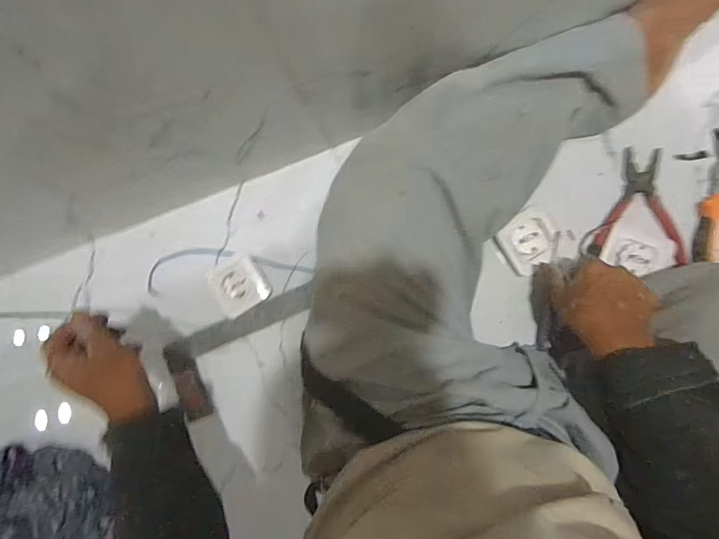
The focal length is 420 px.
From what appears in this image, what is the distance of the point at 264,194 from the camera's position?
0.647 meters

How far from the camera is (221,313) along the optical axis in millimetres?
630

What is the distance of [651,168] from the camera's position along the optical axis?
22.15 inches

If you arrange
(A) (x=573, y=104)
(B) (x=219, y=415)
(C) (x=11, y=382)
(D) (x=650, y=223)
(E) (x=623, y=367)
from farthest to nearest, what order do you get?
(C) (x=11, y=382) > (B) (x=219, y=415) > (D) (x=650, y=223) > (A) (x=573, y=104) > (E) (x=623, y=367)

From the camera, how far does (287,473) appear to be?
615mm

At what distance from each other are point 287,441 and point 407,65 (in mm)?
539

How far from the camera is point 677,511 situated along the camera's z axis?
1.093ft

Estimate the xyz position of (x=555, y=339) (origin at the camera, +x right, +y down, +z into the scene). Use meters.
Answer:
(0.259, 0.094, 0.564)

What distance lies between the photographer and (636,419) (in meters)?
0.379

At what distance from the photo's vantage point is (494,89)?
1.461 ft

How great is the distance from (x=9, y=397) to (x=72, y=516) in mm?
291

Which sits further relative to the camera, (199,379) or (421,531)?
(199,379)

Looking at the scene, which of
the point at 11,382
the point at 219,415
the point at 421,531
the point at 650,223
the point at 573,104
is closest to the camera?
the point at 421,531

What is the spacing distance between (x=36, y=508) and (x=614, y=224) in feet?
3.051

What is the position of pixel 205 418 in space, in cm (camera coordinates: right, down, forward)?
(-24.3, 23.3, 64.5)

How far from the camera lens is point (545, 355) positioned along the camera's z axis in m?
0.557

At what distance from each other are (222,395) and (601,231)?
597 mm

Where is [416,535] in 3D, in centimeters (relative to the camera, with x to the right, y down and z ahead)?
(3.8, 18.4, 28.9)

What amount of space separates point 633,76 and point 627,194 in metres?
0.147

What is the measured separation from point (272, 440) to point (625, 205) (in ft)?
1.967

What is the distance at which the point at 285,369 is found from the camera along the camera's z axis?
631 mm

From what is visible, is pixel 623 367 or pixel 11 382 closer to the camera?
pixel 623 367

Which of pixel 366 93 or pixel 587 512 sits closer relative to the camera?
pixel 587 512
